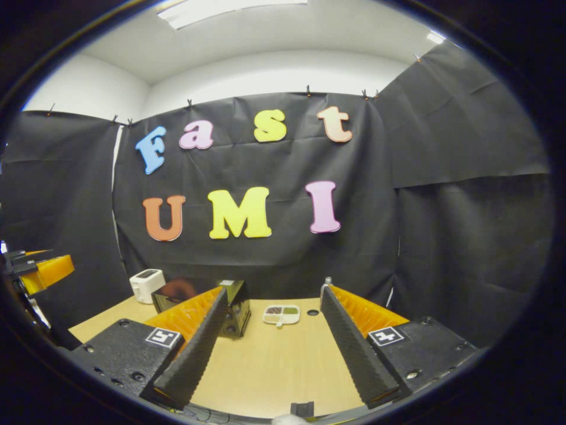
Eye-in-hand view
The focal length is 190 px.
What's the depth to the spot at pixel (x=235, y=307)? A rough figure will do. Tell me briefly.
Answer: That's 0.56 m.
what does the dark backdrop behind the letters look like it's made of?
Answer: black fabric or cloth
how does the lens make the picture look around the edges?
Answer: fisheye-distorted with dark corners
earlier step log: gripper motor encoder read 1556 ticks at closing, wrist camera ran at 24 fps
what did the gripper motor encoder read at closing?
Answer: it read 1556 ticks at closing.
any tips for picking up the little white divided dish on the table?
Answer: grip it gently by its sides and keep it level so nothing inside spills.
